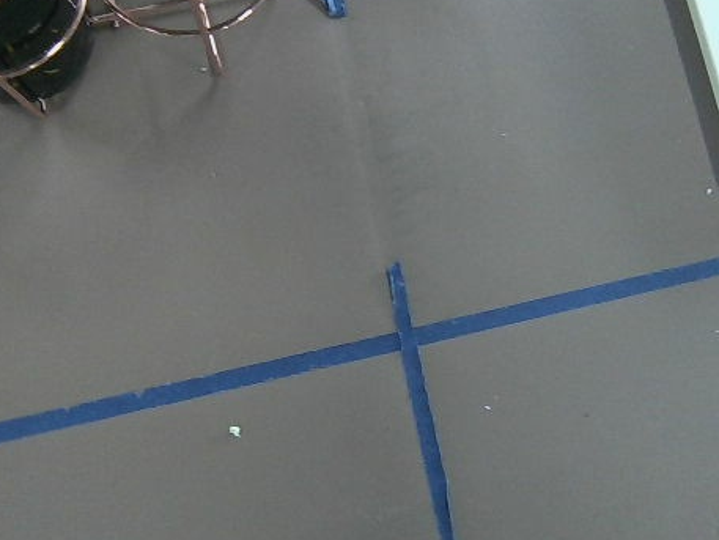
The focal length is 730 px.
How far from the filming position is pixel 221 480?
1.205ft

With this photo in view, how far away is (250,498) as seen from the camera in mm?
368

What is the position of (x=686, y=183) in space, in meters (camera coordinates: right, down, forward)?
(0.185, -0.049, 0.405)

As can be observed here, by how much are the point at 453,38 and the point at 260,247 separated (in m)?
0.16

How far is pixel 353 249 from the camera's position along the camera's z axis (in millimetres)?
383

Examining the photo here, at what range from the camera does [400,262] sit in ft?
1.26

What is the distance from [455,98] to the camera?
1.296 ft

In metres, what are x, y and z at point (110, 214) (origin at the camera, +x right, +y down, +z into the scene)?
(-0.124, -0.028, 0.372)

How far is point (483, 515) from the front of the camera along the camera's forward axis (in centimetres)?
37.9

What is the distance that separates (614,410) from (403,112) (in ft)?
0.64

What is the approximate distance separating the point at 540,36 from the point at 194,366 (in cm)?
25.8

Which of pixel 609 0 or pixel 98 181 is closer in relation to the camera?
pixel 98 181

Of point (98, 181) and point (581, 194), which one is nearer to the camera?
point (98, 181)

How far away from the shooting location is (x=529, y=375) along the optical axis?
1.270 ft

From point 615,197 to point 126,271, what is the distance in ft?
0.86

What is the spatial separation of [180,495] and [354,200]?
16.9 centimetres

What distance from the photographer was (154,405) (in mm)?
367

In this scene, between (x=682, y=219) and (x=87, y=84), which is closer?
(x=87, y=84)

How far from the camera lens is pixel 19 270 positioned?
0.36 m

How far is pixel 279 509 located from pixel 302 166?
0.567 feet

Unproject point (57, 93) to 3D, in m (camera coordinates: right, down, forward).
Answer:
(-0.150, -0.088, 0.368)
